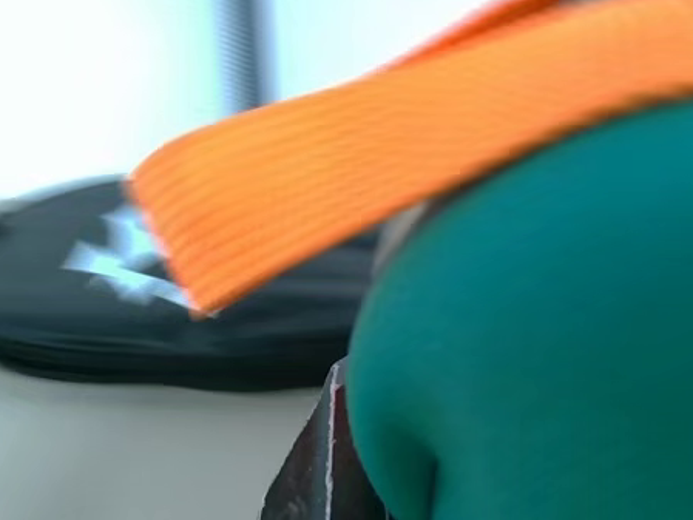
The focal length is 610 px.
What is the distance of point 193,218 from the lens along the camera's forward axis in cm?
6.1

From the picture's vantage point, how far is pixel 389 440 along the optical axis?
63 mm

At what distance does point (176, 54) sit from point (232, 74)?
6.7cm

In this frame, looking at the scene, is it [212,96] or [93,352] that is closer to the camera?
[93,352]

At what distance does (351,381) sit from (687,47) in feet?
0.166

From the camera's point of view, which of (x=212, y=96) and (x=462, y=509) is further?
(x=212, y=96)

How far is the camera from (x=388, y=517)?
0.202ft

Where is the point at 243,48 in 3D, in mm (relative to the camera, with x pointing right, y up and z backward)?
(-119, 244, -720)

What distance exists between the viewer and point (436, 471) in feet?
0.202

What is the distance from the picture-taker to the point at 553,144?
0.060m

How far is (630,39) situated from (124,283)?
340 mm

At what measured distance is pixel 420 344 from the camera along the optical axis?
60 mm

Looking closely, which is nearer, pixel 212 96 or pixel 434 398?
pixel 434 398

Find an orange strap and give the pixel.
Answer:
(454, 127)

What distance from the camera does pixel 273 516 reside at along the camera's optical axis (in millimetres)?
71

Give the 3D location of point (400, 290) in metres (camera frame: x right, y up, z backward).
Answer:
(0.005, -0.003, -0.061)

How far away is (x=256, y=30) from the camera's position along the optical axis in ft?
2.343
